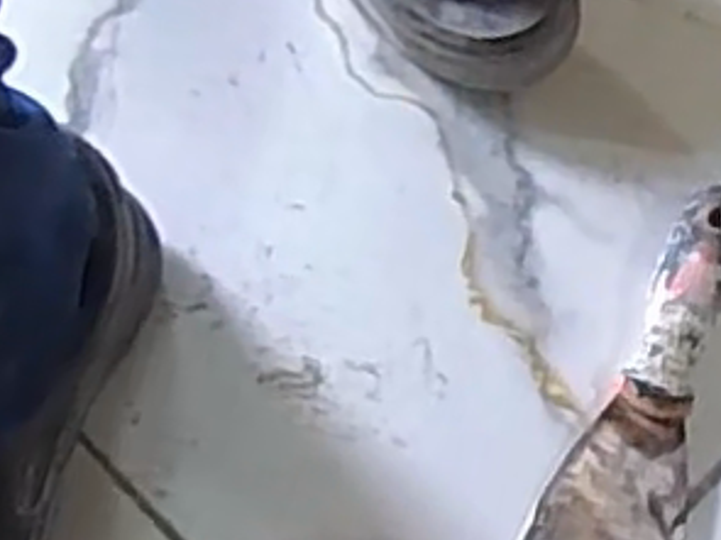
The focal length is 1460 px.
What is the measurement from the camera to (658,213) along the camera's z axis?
0.641 metres

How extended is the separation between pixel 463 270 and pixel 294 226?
7.6 cm

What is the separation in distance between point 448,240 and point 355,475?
0.116 metres

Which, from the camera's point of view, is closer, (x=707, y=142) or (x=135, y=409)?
(x=135, y=409)

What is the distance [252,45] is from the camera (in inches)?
26.79

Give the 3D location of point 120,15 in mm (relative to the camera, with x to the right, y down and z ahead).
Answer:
(-112, -119, 682)

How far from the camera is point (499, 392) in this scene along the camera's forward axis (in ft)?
1.971

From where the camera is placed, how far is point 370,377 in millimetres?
600

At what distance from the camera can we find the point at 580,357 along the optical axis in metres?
0.607

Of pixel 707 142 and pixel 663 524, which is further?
pixel 707 142

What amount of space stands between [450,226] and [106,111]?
0.164 metres

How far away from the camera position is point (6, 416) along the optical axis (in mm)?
436

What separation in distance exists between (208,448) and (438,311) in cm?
11.3

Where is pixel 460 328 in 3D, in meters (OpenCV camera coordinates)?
(0.042, 0.025, 0.613)

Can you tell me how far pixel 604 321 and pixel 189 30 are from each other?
9.30 inches

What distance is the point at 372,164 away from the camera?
2.140 feet

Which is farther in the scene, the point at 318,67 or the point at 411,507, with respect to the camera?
the point at 318,67

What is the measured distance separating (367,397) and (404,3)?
18.2cm

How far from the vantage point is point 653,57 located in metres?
0.690

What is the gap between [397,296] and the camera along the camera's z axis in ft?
2.031

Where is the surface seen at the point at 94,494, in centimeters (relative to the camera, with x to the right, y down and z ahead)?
(-10.4, 8.7, 56.7)
